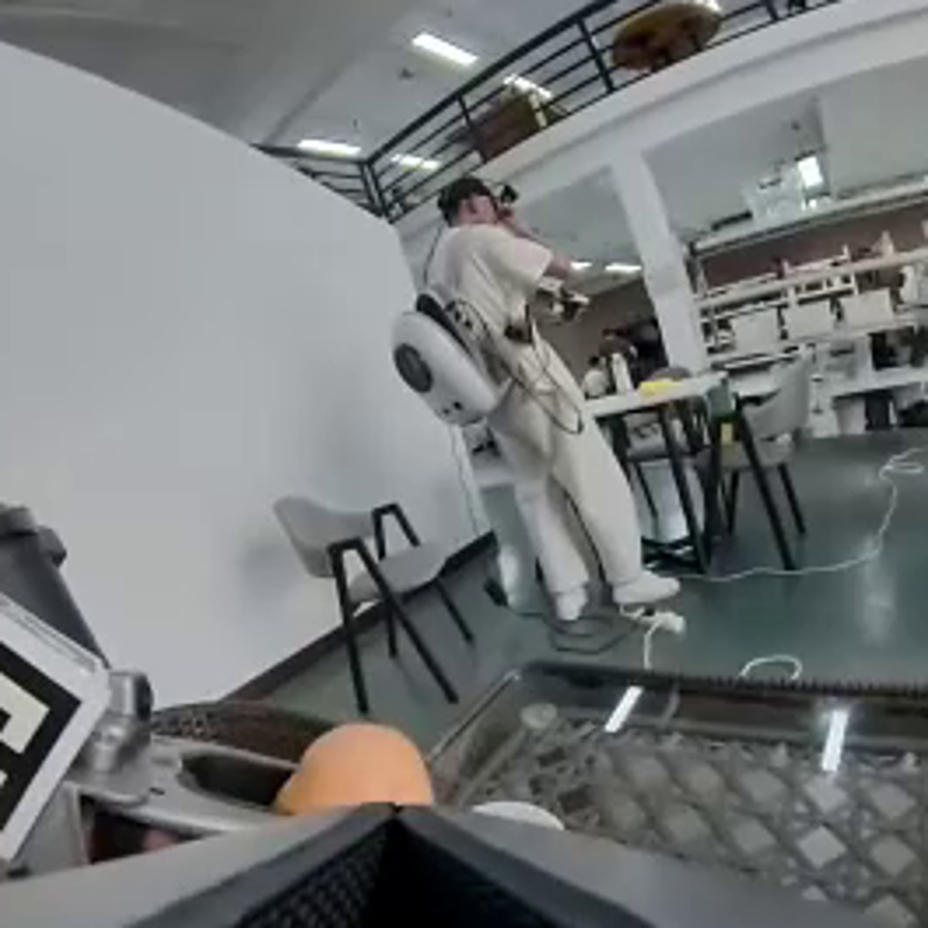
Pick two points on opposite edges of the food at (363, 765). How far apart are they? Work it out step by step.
Actual span ≈ 5.5 cm
Edges: (292, 773), (424, 759)
Span in pixels = √((424 - 292)² + (773 - 759)²) = 133 px
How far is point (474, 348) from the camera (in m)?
1.552
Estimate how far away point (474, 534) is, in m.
3.085
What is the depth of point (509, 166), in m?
3.471
